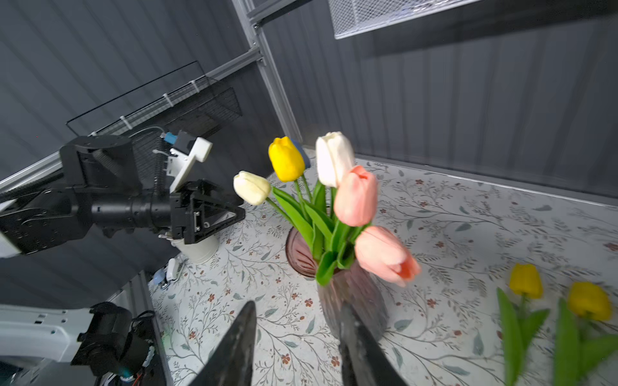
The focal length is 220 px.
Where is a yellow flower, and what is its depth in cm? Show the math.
Pixel: (526, 284)
Edges: (525, 294), (530, 264)
Apparent span = sqrt((530 - 525)**2 + (294 - 264)**2) = 30 px
Physical span ~ 4.1 cm
Distance from the camera = focal length * physical span / apparent span = 220 * 4.1 / 30 = 30.1 cm
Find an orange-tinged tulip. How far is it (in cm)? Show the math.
Pixel: (357, 193)
Edges: (337, 193), (377, 198)
Apparent span = sqrt((377 - 337)**2 + (198 - 193)**2) = 40 px
Physical span ~ 3.2 cm
Distance from the camera = focal length * physical span / apparent span = 220 * 3.2 / 40 = 17.6 cm
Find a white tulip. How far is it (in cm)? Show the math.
Pixel: (333, 146)
Edges: (316, 160), (354, 159)
Apparent span = sqrt((354 - 316)**2 + (160 - 159)**2) = 38 px
Physical span ~ 3.5 cm
Distance from the camera = focal length * physical span / apparent span = 220 * 3.5 / 38 = 20.3 cm
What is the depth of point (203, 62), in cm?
69.4
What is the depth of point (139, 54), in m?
0.589
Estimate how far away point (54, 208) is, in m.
0.276
